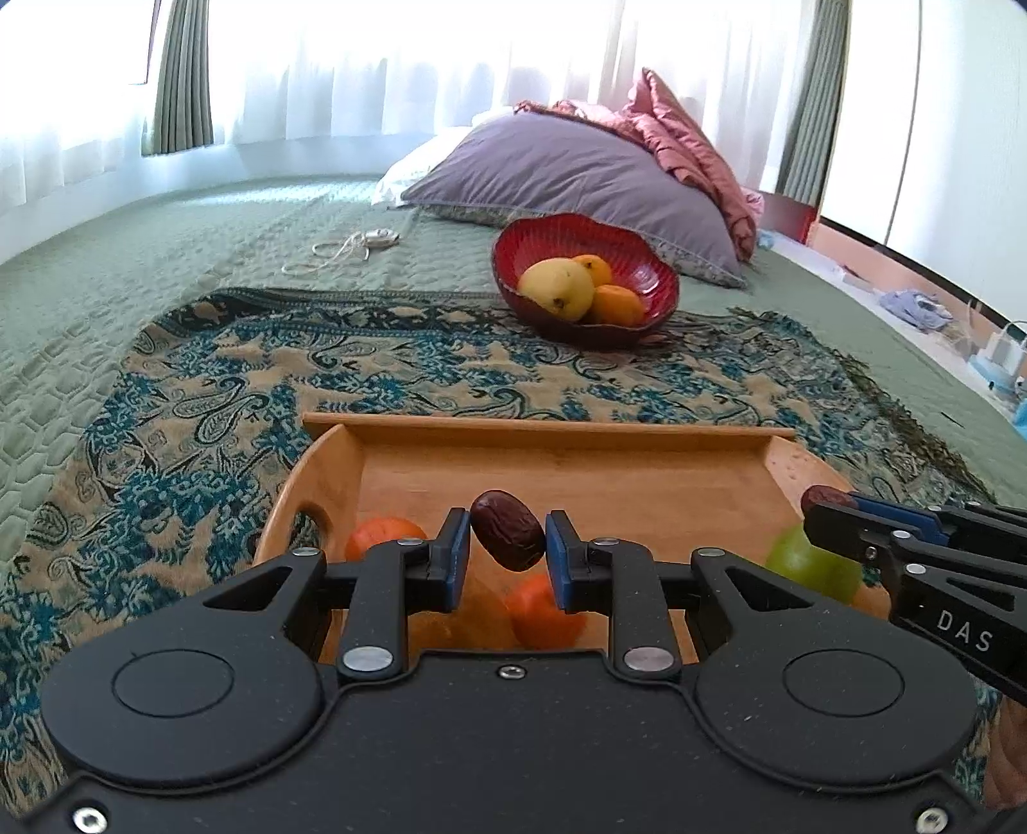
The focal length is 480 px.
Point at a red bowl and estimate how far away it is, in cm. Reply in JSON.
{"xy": [558, 235], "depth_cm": 57.4}
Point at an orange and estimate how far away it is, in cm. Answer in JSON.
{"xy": [615, 305], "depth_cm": 50.0}
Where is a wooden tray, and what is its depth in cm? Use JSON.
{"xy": [675, 491], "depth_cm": 30.3}
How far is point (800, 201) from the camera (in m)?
1.430
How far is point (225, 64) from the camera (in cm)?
106.2
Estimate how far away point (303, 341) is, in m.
0.418
